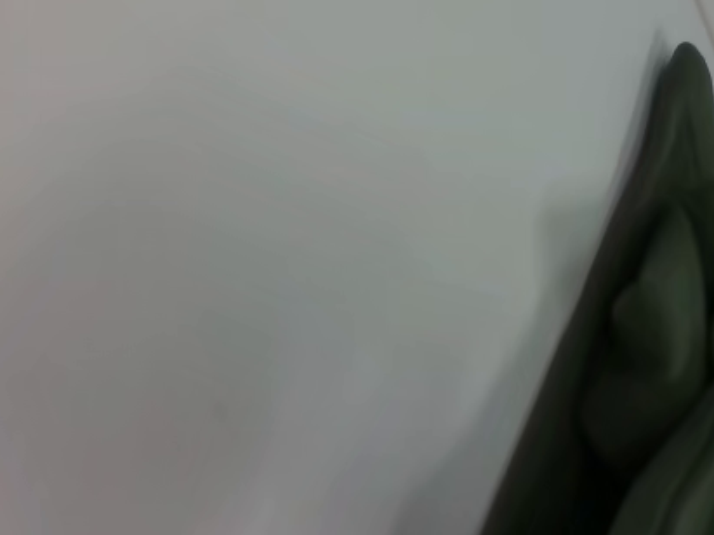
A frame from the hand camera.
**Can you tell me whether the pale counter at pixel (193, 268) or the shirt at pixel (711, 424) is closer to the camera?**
The nearer one is the pale counter.

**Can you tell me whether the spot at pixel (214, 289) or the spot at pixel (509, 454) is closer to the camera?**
The nearer one is the spot at pixel (214, 289).

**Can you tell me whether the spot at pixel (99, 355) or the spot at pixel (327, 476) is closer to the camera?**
The nearer one is the spot at pixel (99, 355).

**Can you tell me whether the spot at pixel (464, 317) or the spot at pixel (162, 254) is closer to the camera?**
The nearer one is the spot at pixel (162, 254).

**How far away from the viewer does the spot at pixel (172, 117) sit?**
Close to 16.4 cm.

